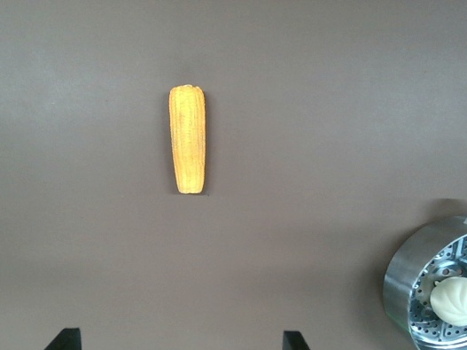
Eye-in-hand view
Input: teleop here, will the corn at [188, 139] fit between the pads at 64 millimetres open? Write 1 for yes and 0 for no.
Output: 1
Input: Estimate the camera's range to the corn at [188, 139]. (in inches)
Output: About 19.1 inches.
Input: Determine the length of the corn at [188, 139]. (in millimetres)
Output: About 154 millimetres.
